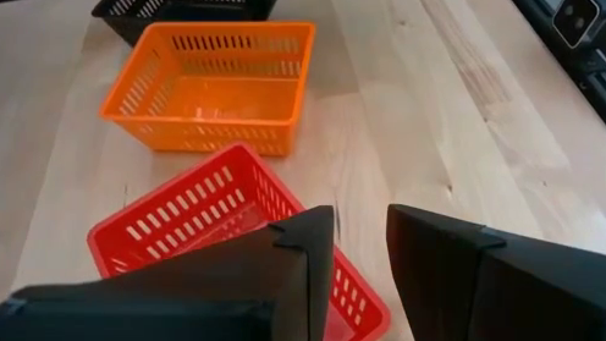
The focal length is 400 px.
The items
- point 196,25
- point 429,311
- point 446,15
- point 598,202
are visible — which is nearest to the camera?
point 429,311

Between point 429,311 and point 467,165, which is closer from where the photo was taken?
point 429,311

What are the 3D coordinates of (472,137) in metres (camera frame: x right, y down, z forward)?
(0.142, -0.028, 0.323)

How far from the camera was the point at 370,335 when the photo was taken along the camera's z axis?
18.9cm

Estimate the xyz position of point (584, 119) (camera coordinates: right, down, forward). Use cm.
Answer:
(24.0, -4.4, 32.2)

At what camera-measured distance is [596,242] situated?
26.0cm

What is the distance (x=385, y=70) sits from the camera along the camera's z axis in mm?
380

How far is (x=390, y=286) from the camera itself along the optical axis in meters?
0.26

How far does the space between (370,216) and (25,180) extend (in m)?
0.29

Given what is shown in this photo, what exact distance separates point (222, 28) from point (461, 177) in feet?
0.80

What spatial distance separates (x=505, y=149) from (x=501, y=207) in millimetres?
55

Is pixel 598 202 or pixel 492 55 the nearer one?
pixel 598 202

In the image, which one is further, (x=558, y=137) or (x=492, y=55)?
(x=492, y=55)

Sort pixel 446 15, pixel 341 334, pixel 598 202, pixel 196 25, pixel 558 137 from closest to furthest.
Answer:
pixel 341 334 < pixel 598 202 < pixel 558 137 < pixel 196 25 < pixel 446 15

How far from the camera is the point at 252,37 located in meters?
0.36

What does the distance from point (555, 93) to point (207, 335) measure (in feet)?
1.30

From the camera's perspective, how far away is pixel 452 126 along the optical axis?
33.2 cm

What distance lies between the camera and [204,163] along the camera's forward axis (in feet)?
0.86

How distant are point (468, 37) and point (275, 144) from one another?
0.24 meters

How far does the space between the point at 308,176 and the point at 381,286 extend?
0.10m

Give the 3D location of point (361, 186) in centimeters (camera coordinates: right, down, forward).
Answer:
(4.5, 1.2, 30.7)

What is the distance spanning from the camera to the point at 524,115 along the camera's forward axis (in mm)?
330

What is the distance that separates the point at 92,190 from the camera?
1.095 feet
